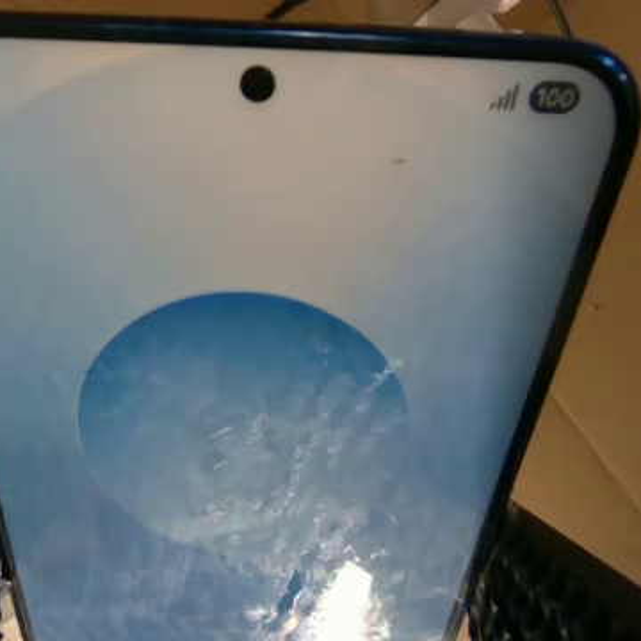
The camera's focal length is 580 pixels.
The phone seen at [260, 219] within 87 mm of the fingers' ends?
Yes
